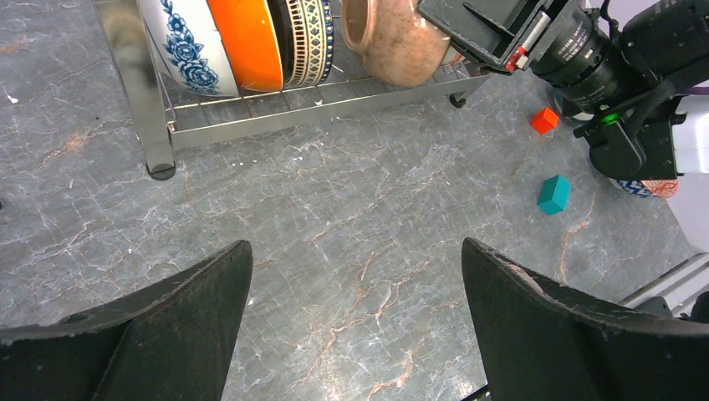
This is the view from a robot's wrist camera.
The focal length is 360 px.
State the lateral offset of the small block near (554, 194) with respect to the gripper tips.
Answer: right 10.5 in
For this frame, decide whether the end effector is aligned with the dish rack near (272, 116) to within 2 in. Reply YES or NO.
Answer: NO
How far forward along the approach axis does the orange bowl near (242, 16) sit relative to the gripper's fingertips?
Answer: approx. 7.0 in
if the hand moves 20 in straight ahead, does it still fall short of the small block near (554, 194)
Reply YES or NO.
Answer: NO
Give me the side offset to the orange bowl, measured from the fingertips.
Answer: left 3.1 in
